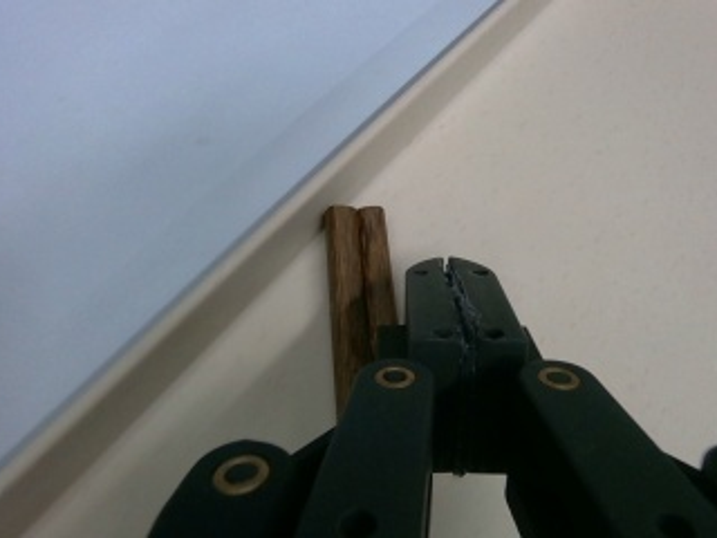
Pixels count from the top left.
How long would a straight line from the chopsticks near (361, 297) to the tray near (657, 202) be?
Roughly 9.8 centimetres
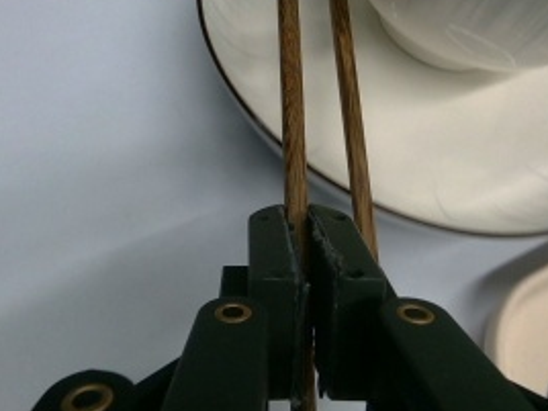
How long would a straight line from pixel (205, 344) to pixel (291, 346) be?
Roughly 2.0 centimetres
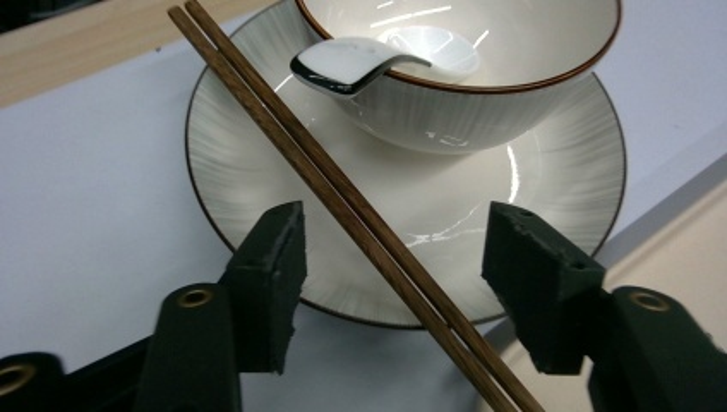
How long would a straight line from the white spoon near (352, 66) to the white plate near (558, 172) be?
Roughly 12.2 centimetres
